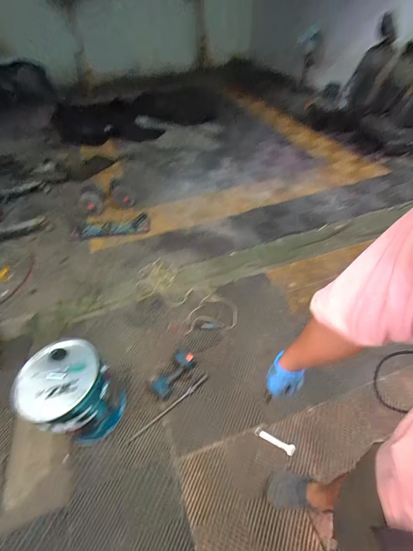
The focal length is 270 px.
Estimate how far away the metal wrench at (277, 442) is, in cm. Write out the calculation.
Opposite edges: (256, 428), (294, 452)
Real span parallel to the image plane ≈ 19.0 cm
Apparent span = √((294 - 256)² + (452 - 428)²) = 45 px
Depth = focal length × real span / apparent span = 270 × 19.0 / 45 = 114.0 cm
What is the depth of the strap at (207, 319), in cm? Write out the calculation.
Opposite edges: (184, 321), (237, 321)
Real span parallel to the image plane ≈ 30.6 cm
Apparent span = 237 - 184 = 53 px
Depth = focal length × real span / apparent span = 270 × 30.6 / 53 = 155.9 cm
